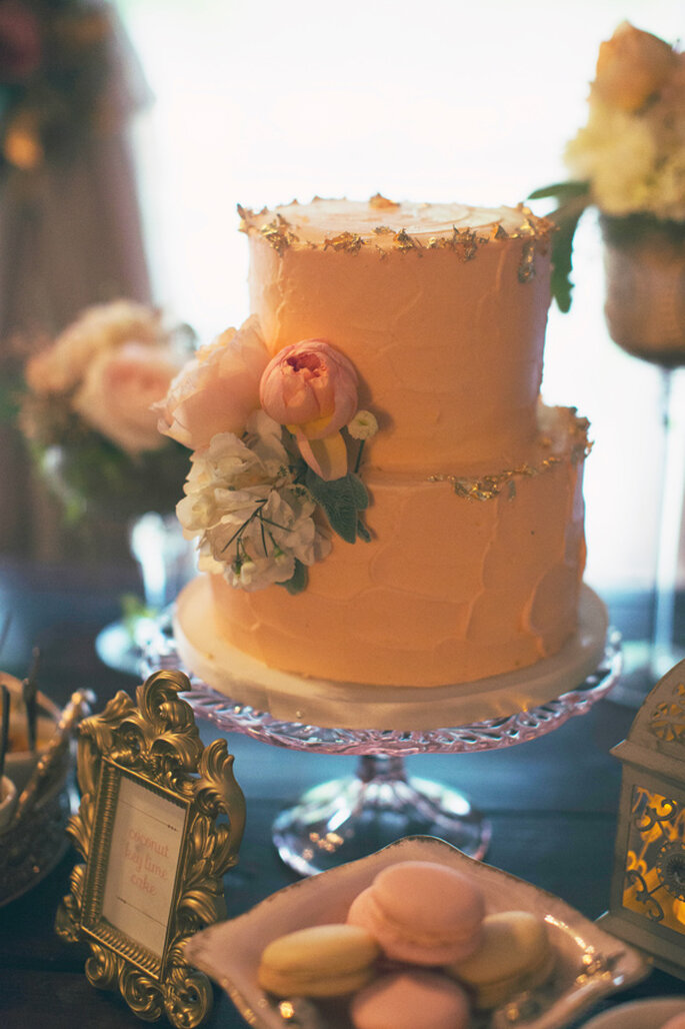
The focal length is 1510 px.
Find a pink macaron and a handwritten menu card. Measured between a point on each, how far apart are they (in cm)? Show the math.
Pink macaron: pixel (422, 913), depth ≈ 57.5 cm
Handwritten menu card: pixel (143, 864), depth ≈ 66.8 cm
Difference across the image ≈ 11.9 cm
Depth difference = 66.8 - 57.5 = 9.3 cm
Total distance = sqrt(difference across the image^2 + depth difference^2) = sqrt(11.9^2 + 9.3^2) = 15.1 cm
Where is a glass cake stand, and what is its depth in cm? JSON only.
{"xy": [382, 769], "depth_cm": 81.5}
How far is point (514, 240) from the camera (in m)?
0.69
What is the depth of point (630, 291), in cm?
90.8
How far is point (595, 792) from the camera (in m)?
0.82
